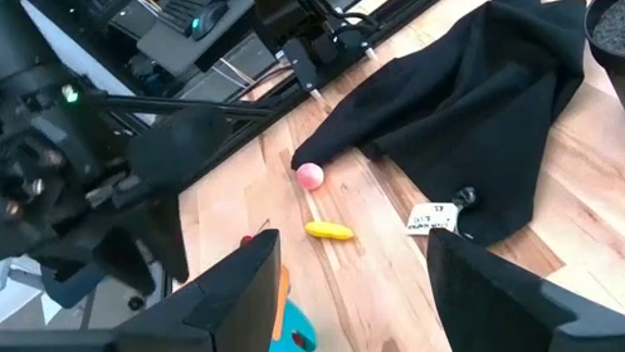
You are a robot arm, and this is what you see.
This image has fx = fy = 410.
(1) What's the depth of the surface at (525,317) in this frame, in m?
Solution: Looks like 0.06 m.
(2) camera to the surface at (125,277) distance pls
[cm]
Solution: Maybe 27 cm.
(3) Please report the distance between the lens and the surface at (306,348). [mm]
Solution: Depth: 369 mm.
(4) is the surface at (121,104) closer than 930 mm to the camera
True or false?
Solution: true
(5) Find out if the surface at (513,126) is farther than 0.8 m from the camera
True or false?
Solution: false
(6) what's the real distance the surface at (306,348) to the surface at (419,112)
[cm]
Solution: Around 29 cm, point to point.
